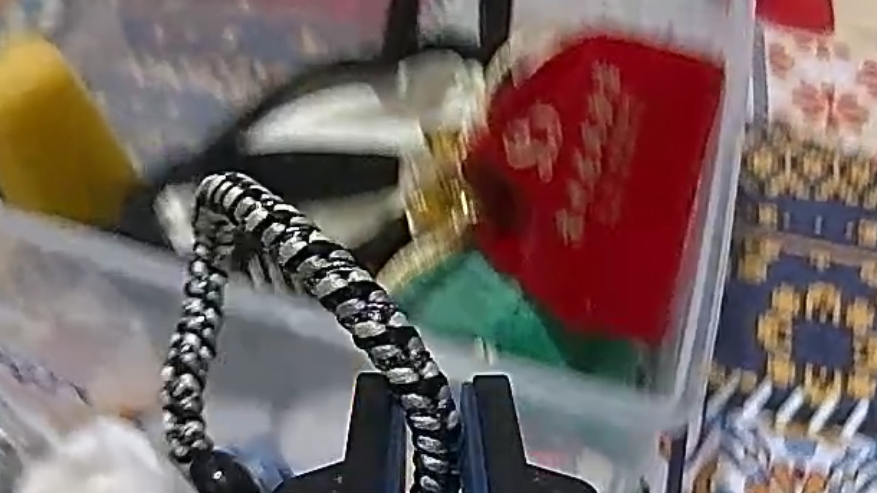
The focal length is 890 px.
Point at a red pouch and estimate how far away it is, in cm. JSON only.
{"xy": [584, 167], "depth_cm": 20.8}
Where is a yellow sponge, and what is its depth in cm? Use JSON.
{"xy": [49, 148], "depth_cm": 24.7}
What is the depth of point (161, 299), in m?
0.175
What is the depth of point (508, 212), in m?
0.216
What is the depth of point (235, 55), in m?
0.352
